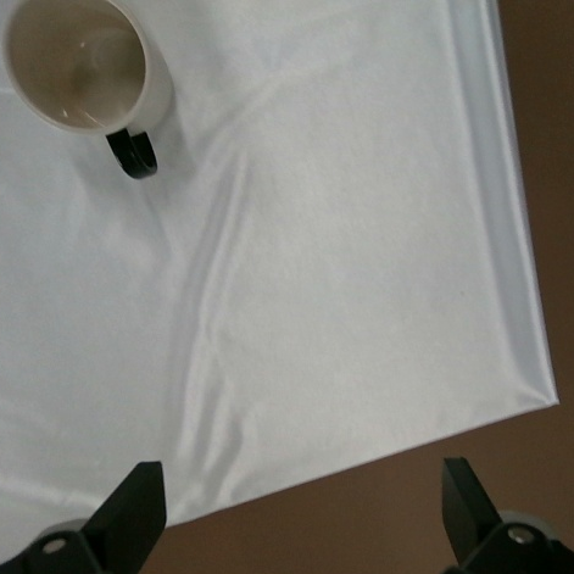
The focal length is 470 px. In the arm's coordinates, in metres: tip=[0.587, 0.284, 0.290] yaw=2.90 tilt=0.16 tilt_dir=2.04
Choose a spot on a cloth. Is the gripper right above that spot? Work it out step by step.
Cloth: at (310, 280)
Going straight down, the gripper lands at: (288, 285)
Error right in the image ≈ 0.021 m
Error up in the image ≈ 0.004 m
Image right, in the arm's axes = (cos(yaw), sin(yaw)) = (cos(2.90), sin(2.90)) = (-0.971, 0.239)
Image up, in the arm's axes = (-sin(yaw), cos(yaw)) = (-0.239, -0.971)
Move = error right × image right + error up × image up = 0.021 × (-0.971, 0.239) + 0.004 × (-0.239, -0.971) = (-0.021, 0.001) m
New position = tip + move = (0.587, 0.284) + (-0.021, 0.001) = (0.566, 0.285) m
Length of the move = √((-0.021)² + 0.001²) = 0.021 m
Lined up (within 0.02 m)? 0.021 ≥ 0.02, so no
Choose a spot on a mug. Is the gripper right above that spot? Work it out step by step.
Mug: at (83, 67)
Going straight down, the gripper lands at: (288, 285)
Error right in the image ≈ -0.161 m
Error up in the image ≈ 0.191 m
Image right, in the arm's axes = (cos(yaw), sin(yaw)) = (cos(2.90), sin(2.90)) = (-0.971, 0.239)
Image up, in the arm's axes = (-sin(yaw), cos(yaw)) = (-0.239, -0.971)
Move = error right × image right + error up × image up = -0.161 × (-0.971, 0.239) + 0.191 × (-0.239, -0.971) = (0.111, -0.224) m
New position = tip + move = (0.587, 0.284) + (0.111, -0.224) = (0.698, 0.060) m
Length of the move = √(0.111² + (-0.224)²) = 0.250 m
Lined up (within 0.02 m)? 0.250 ≥ 0.02, so no
